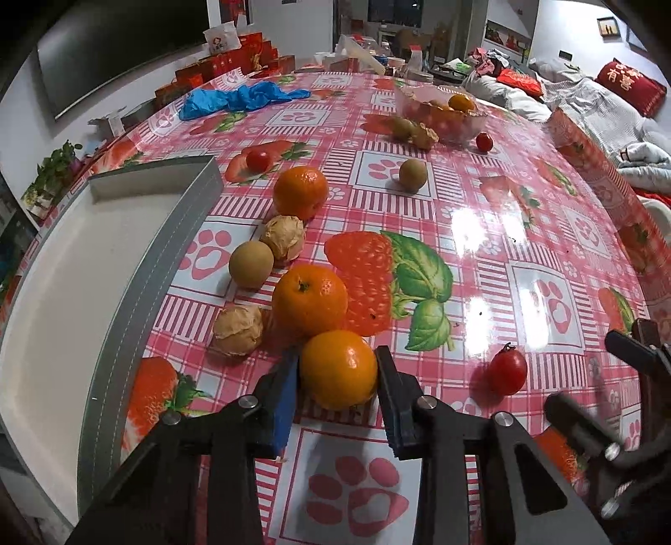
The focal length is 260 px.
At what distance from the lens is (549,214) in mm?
204

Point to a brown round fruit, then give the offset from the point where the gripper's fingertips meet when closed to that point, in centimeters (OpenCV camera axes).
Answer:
(250, 264), offset (-4.7, -4.7, 0.5)

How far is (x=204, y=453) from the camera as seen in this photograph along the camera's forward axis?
60 millimetres

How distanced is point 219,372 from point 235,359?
1.2cm

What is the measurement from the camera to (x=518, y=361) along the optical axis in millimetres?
106

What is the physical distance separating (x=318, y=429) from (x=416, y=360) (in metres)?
0.061

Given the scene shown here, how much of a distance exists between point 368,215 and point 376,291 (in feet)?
0.214

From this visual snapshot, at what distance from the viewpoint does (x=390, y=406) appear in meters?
0.080

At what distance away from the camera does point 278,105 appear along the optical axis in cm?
33.0

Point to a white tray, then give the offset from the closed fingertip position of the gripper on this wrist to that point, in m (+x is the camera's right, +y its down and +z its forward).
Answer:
(138,294), offset (-0.113, -0.031, -0.015)

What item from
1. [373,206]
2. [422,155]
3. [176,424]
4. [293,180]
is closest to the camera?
[176,424]

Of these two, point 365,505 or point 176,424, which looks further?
point 365,505

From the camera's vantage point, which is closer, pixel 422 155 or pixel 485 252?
pixel 485 252

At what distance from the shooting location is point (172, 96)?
1.113 metres

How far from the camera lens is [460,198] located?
20.2cm

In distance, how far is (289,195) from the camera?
154mm

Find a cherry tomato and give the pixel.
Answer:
(258,159)

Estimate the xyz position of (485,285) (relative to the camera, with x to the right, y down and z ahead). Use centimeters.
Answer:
(9.8, -0.1, 15.3)

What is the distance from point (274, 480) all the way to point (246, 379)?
54 millimetres

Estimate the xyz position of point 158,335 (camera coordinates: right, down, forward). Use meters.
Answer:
(-0.111, 0.030, 0.131)
